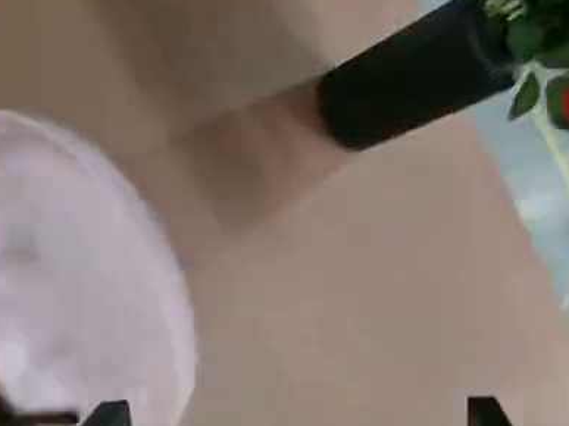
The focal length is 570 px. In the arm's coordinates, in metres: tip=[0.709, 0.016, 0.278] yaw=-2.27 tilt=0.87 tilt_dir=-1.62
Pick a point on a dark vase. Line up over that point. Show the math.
Dark vase: at (415, 74)
Where the gripper would land: (32, 410)
Gap right in the image: about 0.253 m
Gap up in the image: about 0.291 m
Image right, in the arm's axes = (cos(yaw), sin(yaw)) = (cos(-2.27), sin(-2.27)) = (-0.644, -0.765)
Image up, in the arm's axes = (-sin(yaw), cos(yaw)) = (0.765, -0.644)
Move = gap right * image right + gap up * image up = 0.253 * (-0.644, -0.765) + 0.291 * (0.765, -0.644) = (0.060, -0.381) m
Target = tip + move = (0.709, 0.016) + (0.060, -0.381) = (0.769, -0.365) m
Distance to move = sqrt(0.060^2 + (-0.381)^2) = 0.386 m
Lined up before moving (within 0.02 m)? 0.386 >= 0.02, so no
